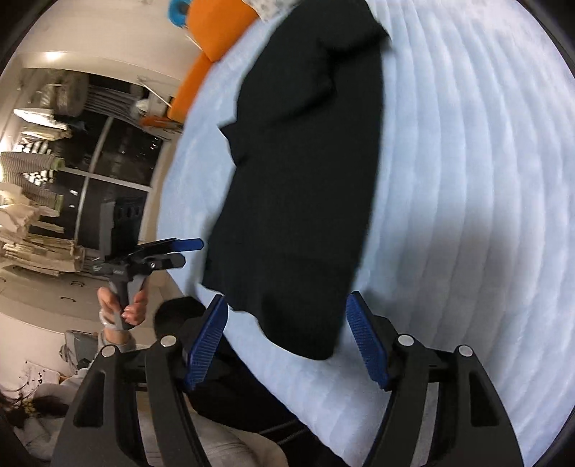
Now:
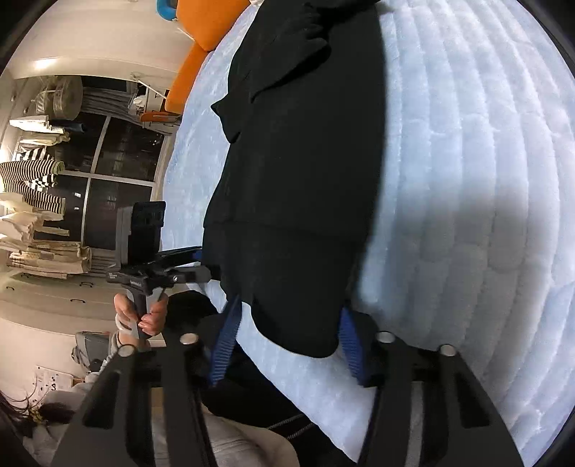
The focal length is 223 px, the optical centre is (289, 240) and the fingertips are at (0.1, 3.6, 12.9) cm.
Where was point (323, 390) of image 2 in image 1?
[312, 392]
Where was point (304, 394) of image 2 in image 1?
[295, 396]
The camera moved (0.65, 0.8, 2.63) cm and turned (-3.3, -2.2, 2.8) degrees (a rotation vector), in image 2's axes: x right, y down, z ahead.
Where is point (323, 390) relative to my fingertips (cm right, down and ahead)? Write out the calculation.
Match in image 1: (312, 392)
Lens distortion: too large to triangulate
Estimated depth ≈ 13.3 cm
Right of the camera ≈ 2.5 cm
Down from the camera ≈ 10.8 cm
From the fingertips = (right, down, depth) - fingertips = (2.5, 10.8, 13.3) - (0.1, 3.6, 12.9) = (2.4, 7.2, 0.4) cm
Between the fingers? no
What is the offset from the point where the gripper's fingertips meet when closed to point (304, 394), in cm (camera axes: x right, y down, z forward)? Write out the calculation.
Match in image 1: (295, 396)
Lens distortion: too large to triangulate
Estimated depth ≈ 14.6 cm
Right of the camera ≈ 1.2 cm
Down from the camera ≈ 12.3 cm
From the fingertips = (right, down, depth) - fingertips = (1.2, 12.3, 14.6) - (0.1, 3.6, 12.9) = (1.1, 8.7, 1.7) cm
Between the fingers? no
